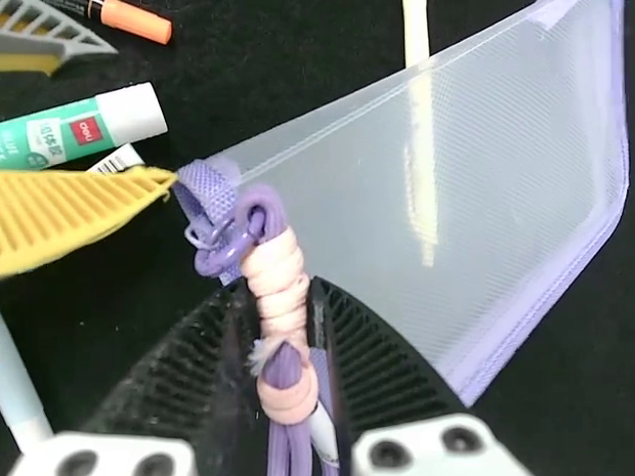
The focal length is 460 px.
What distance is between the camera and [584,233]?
9.74 inches

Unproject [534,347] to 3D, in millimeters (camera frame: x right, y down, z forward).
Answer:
(108, 55, 234)

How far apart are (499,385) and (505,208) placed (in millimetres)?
88

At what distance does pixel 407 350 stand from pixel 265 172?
0.412ft

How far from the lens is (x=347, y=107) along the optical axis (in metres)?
0.216

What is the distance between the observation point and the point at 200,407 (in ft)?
0.267

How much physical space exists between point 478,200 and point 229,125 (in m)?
0.127

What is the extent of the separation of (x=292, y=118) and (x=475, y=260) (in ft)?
0.372

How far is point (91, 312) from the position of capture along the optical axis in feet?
0.600

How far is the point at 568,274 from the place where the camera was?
0.243 metres

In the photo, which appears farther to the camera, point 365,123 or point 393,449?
point 365,123

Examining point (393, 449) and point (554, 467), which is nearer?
point (393, 449)

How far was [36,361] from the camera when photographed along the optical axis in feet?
0.580

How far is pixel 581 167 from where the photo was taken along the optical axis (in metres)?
0.250

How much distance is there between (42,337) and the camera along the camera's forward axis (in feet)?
0.584

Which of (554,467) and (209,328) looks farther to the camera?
(554,467)

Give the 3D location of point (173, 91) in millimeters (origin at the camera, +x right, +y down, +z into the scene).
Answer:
(-61, -62, 197)

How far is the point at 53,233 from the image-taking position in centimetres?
10.2

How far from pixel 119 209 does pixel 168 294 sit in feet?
0.267

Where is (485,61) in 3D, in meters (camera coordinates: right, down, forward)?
(0.086, -0.090, 0.238)

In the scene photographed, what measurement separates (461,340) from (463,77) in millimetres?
131
